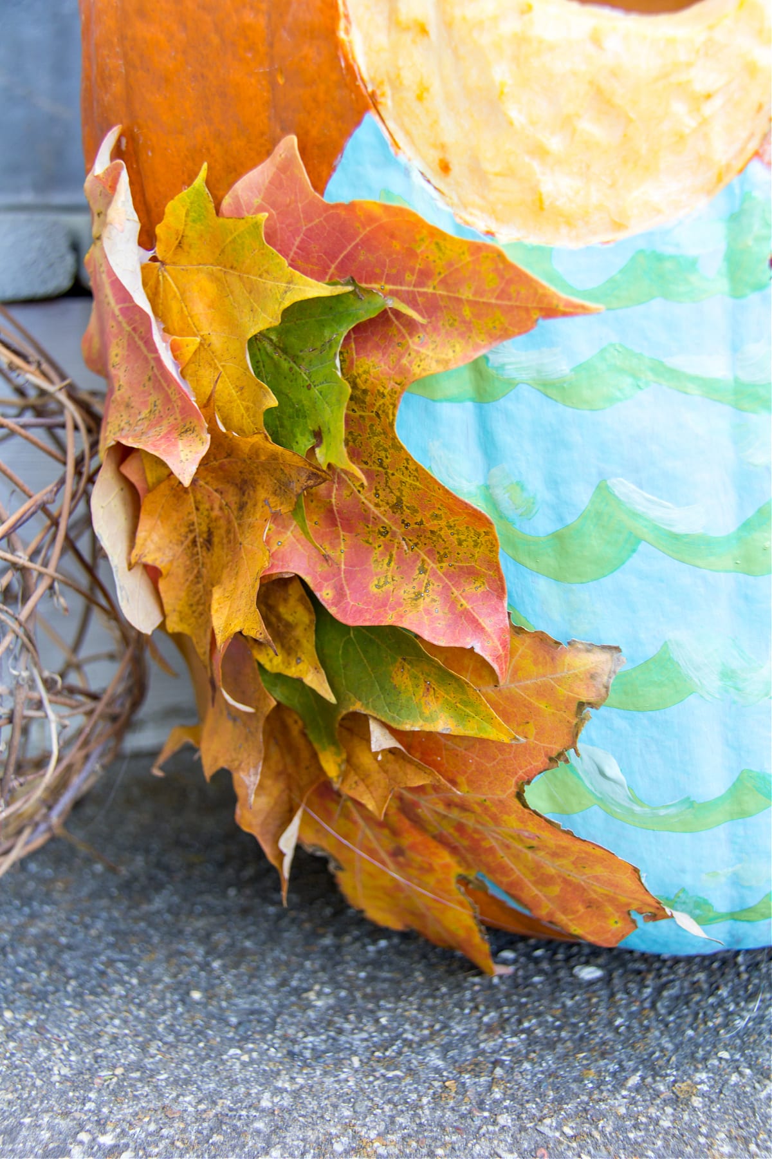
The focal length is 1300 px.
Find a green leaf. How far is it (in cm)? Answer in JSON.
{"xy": [399, 680], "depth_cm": 37.4}
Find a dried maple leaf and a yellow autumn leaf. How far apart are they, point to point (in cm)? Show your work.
Dried maple leaf: pixel (392, 495), depth ~ 35.9 cm
Yellow autumn leaf: pixel (221, 301), depth ~ 36.0 cm
Gap across the image ~ 7.2 cm
Depth gap = 36.0 - 35.9 = 0.1 cm
Total distance = sqrt(gap across the image**2 + depth gap**2) = sqrt(7.2**2 + 0.1**2) = 7.2 cm
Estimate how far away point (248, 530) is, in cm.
36.4
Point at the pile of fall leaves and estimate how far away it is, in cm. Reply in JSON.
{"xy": [338, 547], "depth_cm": 36.4}
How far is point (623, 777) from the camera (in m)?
0.38
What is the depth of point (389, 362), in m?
0.35
